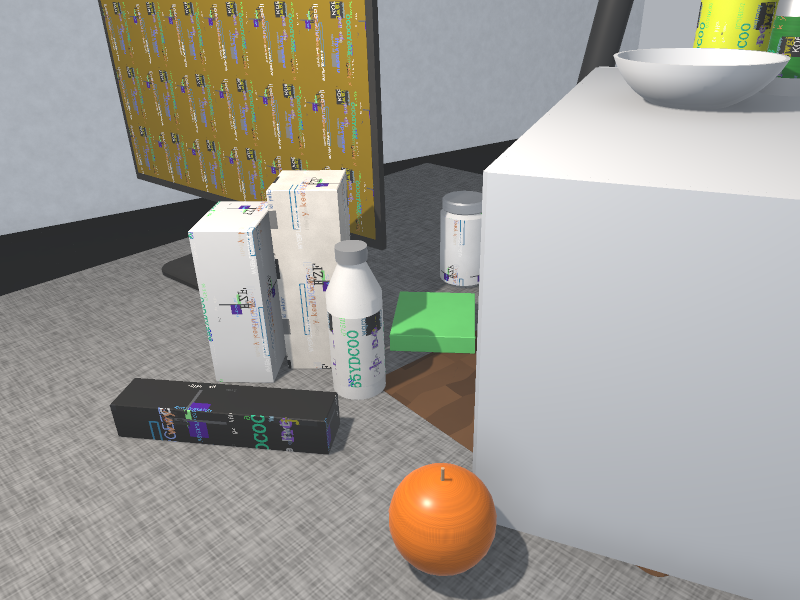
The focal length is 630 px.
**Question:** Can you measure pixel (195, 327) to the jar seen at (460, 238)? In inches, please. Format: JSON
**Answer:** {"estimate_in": 13.6}

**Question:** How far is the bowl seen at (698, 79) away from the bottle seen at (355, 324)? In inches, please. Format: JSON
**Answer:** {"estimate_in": 13.5}

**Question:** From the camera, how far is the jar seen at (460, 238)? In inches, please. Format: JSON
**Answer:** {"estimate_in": 31.5}

